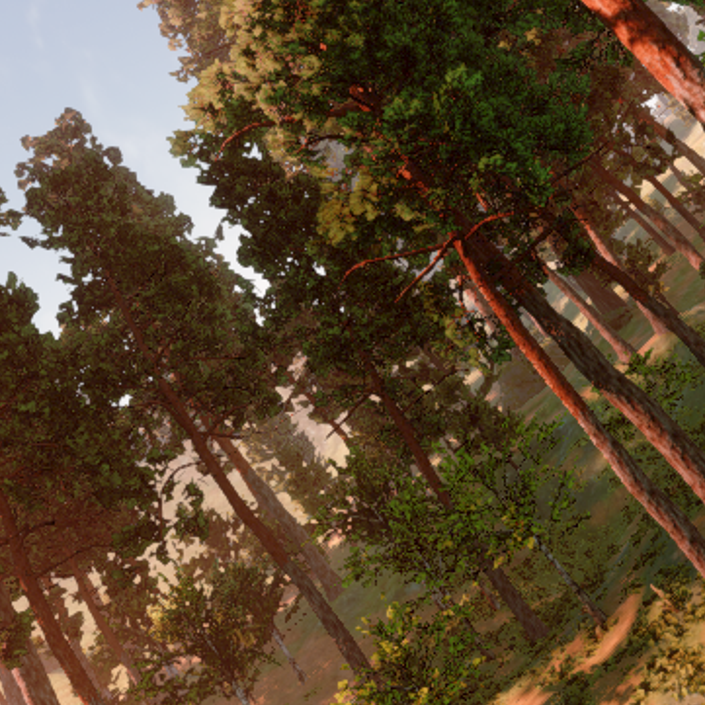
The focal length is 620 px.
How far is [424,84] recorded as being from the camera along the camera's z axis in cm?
1527

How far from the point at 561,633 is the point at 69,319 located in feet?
86.0

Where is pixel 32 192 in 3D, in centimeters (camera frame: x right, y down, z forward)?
(-1537, -784, 2997)

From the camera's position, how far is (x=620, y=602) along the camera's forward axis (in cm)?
2190

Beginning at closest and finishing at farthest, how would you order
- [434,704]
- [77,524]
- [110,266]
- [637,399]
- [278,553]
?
[434,704], [637,399], [278,553], [110,266], [77,524]

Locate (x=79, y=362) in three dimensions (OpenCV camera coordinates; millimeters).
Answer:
(-11873, 285, 27716)

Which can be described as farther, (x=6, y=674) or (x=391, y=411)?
(x=6, y=674)

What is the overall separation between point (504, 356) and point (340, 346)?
882cm

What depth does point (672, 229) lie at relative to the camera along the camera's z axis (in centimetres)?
3687

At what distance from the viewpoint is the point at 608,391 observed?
18.2m

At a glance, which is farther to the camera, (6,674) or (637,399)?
(6,674)

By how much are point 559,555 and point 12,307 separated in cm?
2892

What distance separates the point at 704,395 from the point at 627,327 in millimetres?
20491

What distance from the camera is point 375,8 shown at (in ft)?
46.9

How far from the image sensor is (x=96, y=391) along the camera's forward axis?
89.7 feet

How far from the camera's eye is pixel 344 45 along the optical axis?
1488 centimetres

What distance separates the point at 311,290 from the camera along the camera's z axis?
23.2 metres

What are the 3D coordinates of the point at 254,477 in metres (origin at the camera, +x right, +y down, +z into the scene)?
(-6.92, 8.72, 45.95)

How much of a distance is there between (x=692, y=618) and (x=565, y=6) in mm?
17425

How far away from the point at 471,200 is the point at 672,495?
570 inches

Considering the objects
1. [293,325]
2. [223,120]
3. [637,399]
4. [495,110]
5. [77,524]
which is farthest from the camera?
[223,120]

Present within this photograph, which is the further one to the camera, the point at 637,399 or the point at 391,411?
the point at 391,411

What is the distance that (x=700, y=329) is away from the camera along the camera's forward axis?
1355 inches
